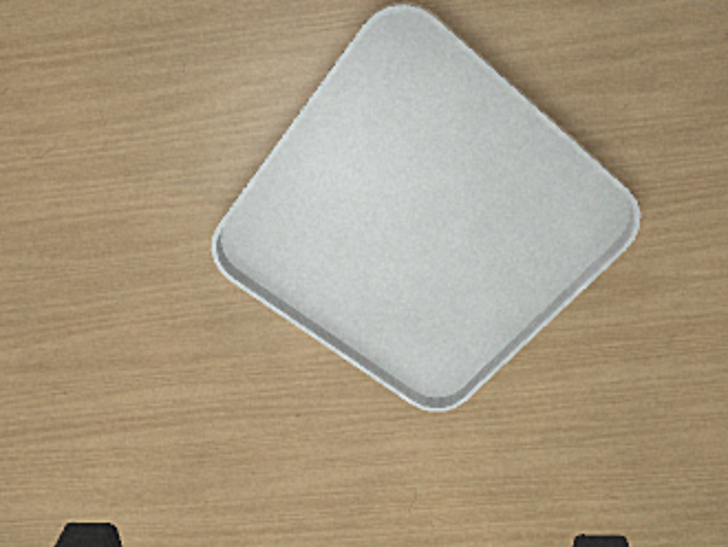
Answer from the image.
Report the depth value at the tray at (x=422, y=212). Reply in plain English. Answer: I'd estimate 353mm.
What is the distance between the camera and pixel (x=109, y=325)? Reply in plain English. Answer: I'd say 396mm.
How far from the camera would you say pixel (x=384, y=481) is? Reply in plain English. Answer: Approximately 429mm.
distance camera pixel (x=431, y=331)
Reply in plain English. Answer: The camera is 380mm from pixel (x=431, y=331).
